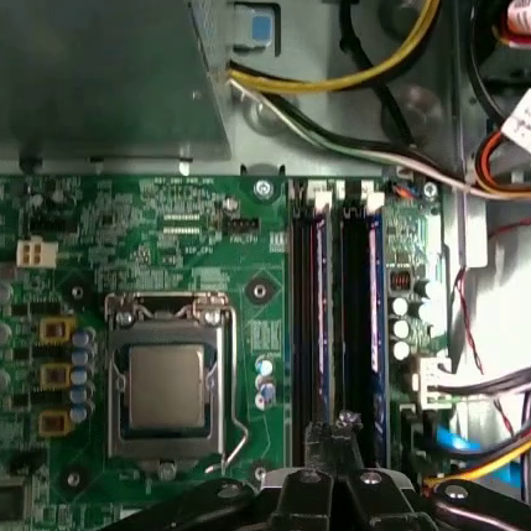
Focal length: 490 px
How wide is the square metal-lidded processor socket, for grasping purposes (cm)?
3.1 centimetres.

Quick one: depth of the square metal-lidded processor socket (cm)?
19.7 centimetres.

